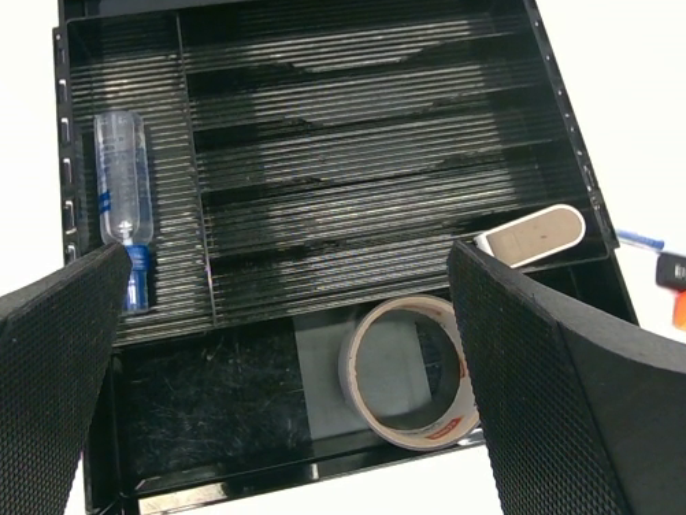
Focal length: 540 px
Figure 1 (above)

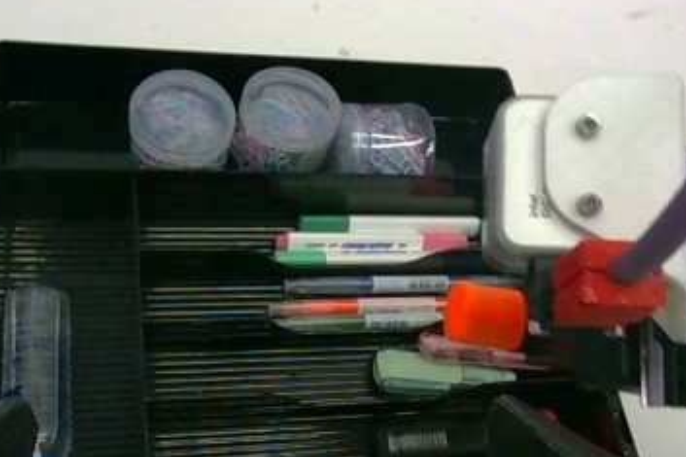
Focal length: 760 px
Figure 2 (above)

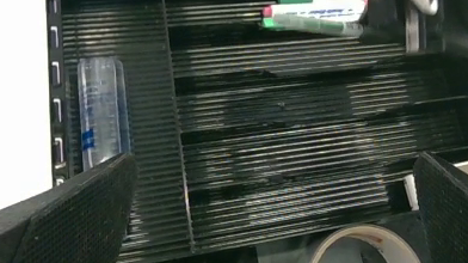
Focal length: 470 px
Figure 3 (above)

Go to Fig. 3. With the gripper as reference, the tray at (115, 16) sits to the left.
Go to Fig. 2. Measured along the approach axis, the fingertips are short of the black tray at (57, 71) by 32.9 centimeters.
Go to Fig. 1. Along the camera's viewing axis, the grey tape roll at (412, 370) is 34.2 centimeters out.
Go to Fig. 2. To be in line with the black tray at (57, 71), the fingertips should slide 12.8 centimeters left.
